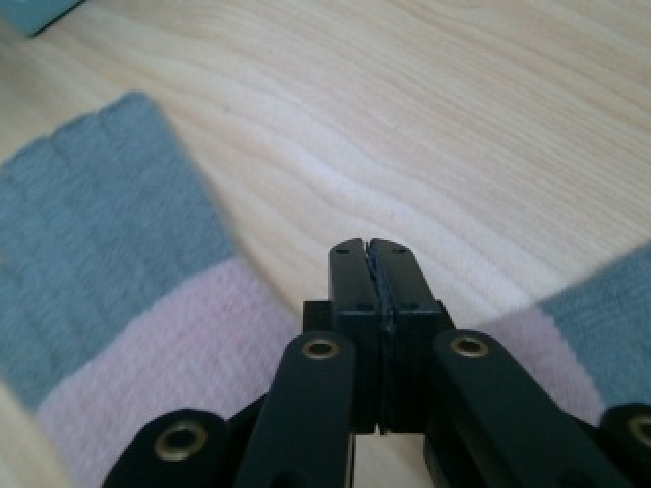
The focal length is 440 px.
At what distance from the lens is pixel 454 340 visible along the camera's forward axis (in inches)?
2.81

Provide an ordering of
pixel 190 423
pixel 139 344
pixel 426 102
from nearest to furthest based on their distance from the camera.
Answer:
pixel 190 423 → pixel 139 344 → pixel 426 102

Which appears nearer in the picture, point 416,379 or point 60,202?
point 416,379

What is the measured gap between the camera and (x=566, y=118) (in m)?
0.184

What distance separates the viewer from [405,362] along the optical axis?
2.95 inches

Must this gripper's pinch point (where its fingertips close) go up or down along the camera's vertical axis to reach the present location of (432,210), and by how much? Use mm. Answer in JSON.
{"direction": "up", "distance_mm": 20}

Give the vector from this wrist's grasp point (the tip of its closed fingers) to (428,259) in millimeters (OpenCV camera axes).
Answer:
(29, -1, 53)

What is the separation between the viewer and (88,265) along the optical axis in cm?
16.7

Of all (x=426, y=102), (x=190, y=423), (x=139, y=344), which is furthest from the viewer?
(x=426, y=102)

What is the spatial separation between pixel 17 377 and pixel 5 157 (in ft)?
0.353

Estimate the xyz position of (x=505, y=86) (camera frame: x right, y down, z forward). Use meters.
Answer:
(0.079, -0.069, 0.193)

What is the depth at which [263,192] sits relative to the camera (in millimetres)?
183

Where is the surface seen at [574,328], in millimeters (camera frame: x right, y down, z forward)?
(84, 28, 148)

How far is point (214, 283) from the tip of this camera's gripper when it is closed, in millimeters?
66

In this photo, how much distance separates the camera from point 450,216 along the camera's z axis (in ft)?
0.563

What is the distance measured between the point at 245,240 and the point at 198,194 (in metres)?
0.026

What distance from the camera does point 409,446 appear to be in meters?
0.142

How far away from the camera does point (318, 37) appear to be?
214 mm

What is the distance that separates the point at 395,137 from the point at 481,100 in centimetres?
4.2

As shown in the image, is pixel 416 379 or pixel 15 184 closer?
pixel 416 379

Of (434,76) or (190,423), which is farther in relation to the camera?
(434,76)

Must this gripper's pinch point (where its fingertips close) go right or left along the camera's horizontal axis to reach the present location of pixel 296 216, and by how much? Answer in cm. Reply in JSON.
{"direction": "left", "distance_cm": 2.1}

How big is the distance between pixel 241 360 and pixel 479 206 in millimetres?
106

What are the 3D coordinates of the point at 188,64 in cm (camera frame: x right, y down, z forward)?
(-6.7, -8.8, 21.5)

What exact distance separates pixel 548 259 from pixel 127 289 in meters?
0.155

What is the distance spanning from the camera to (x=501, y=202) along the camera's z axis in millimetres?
172

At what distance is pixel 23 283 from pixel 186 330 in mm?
71
